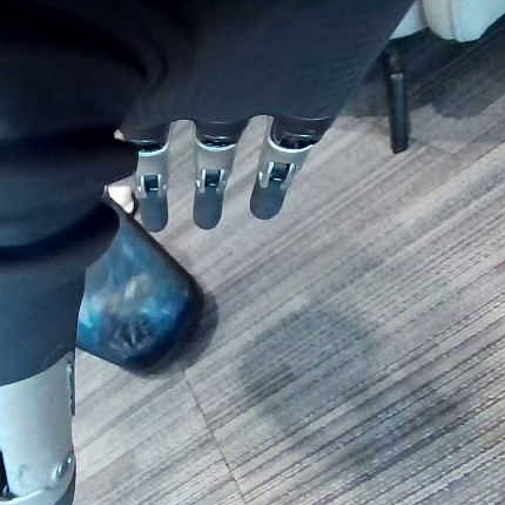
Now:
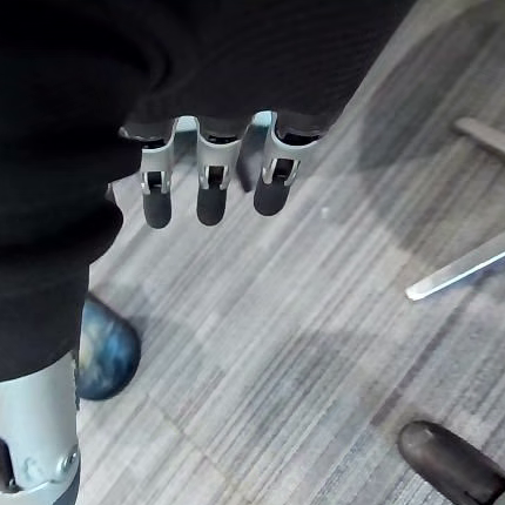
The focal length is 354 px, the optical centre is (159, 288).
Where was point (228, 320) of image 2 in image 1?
[320, 310]
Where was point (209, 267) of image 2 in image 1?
[314, 238]
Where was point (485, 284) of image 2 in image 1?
out of view
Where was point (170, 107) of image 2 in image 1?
on the gripper
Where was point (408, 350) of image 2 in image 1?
out of view
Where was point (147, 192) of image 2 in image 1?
on the gripper
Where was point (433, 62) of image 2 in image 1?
out of view
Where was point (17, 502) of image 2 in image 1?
on the gripper
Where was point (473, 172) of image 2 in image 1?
out of view
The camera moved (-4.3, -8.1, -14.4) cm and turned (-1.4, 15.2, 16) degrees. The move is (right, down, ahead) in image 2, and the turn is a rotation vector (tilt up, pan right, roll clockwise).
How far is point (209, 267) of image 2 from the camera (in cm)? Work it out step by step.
In image 1: (314, 238)
Lens distortion: small
Corrected for the turn = (314, 238) rotated by (1.4, -15.2, -16) degrees = (194, 207)
Parallax in y = 207 - 267 = -60 px
Pixels from centre = 207 - 288 = -81 px
Depth = (focal length * move down - pixels from centre * move ahead) / parallax = (354 * (-8.1) - (-81) * (-14.4)) / (-60) = (-2867.4 - 1166.4) / (-60) = -4033.8 / (-60) = 67.2 cm
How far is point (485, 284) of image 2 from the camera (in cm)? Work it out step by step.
In image 1: out of view, so can't triangulate
Depth: about 49.4 cm
